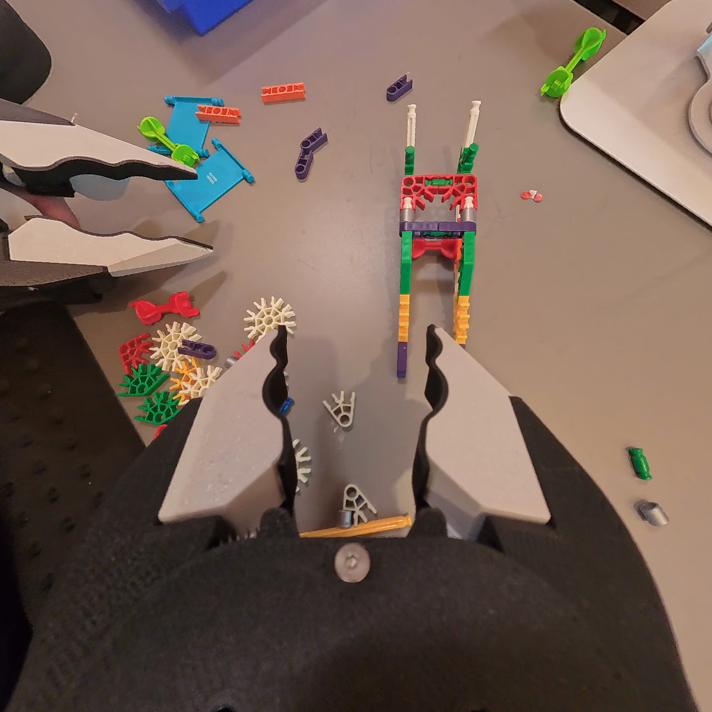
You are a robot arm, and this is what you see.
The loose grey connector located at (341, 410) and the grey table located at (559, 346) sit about 0.15 m from each other.
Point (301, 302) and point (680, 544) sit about 0.28 m from each other.
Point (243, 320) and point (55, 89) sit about 0.32 m from each other.
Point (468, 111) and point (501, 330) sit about 0.19 m from each other.
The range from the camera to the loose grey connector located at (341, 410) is 0.21 m.
